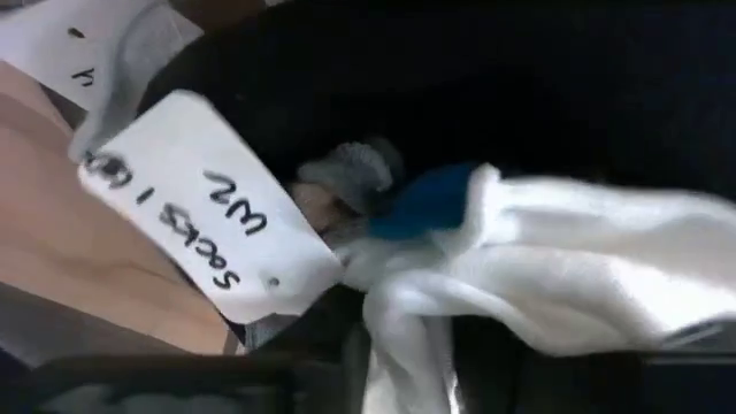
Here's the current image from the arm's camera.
Prompt: Where's the white cloth near (591, 263) relative to you, gripper frame, all three ways? No need to be exact.
Response: 27 millimeters right, 24 millimeters up and 38 millimeters back

Prompt: what depth is the white handwritten label near (177, 174) at
No need to be exact.
Response: 71 millimeters

Prompt: The white handwritten label near (177, 174), left of the hand or right of it?
Response: left

Prompt: In the wrist cam, what up/down offset separates the end effector's pointing axis from the white handwritten label near (177, 174)? No need to be exact.
Response: 37 millimeters up

